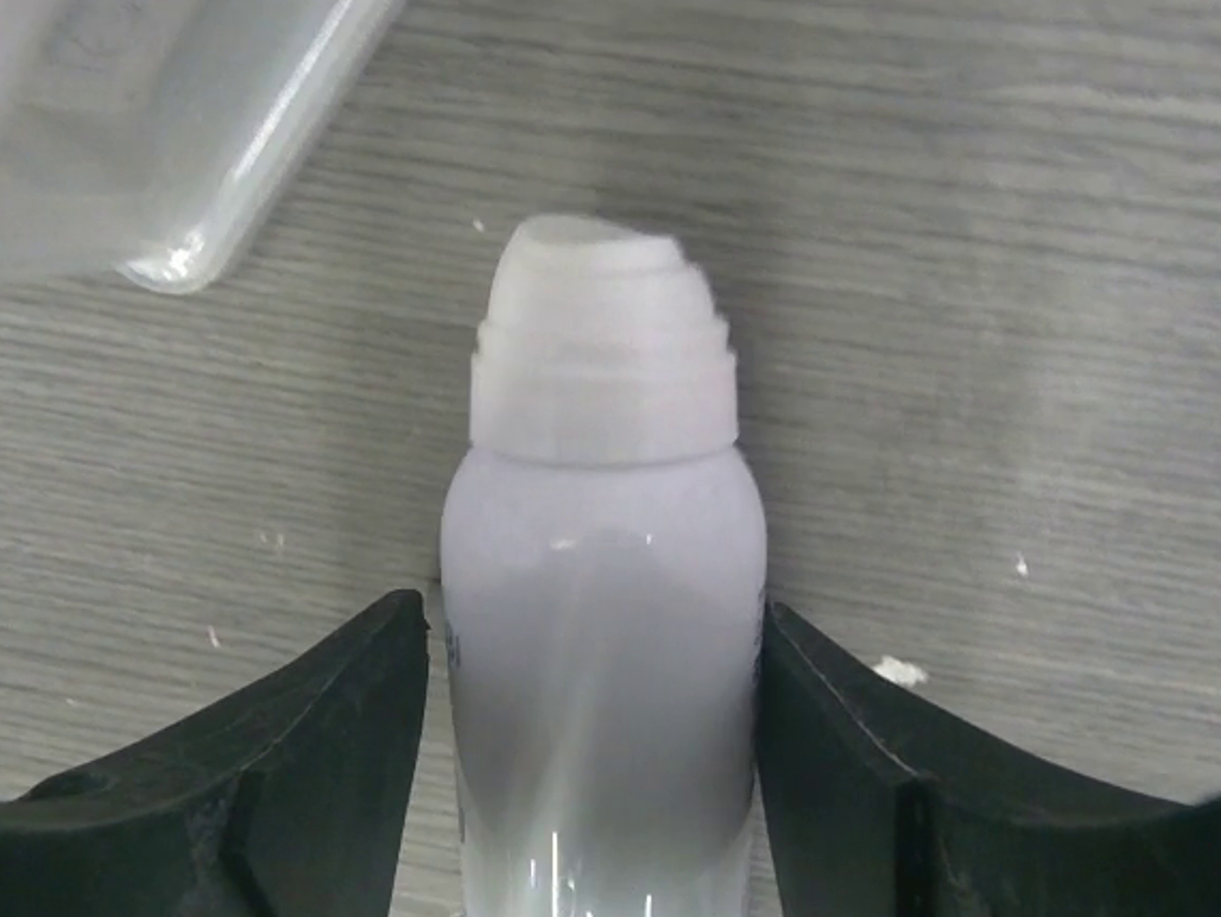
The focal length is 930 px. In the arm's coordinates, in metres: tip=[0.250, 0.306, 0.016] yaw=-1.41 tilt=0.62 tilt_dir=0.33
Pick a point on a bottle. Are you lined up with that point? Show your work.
Bottle: at (603, 515)
Where the gripper would land, going straight down: (582, 623)
Offset right in the image ~ 0.006 m
Offset up in the image ~ 0.025 m
Image right, in the arm's axes = (cos(yaw), sin(yaw)) = (cos(-1.41), sin(-1.41)) = (0.160, -0.987)
Image up, in the arm's axes = (-sin(yaw), cos(yaw)) = (0.987, 0.160)
Move = offset right * image right + offset up * image up = 0.006 * (0.160, -0.987) + 0.025 * (0.987, 0.160) = (0.026, -0.002) m
Target = tip + move = (0.250, 0.306) + (0.026, -0.002) = (0.276, 0.304) m
Length of the move = sqrt(0.026**2 + (-0.002)**2) = 0.026 m
Lined up (within 0.02 m)? 0.026 >= 0.02, so no
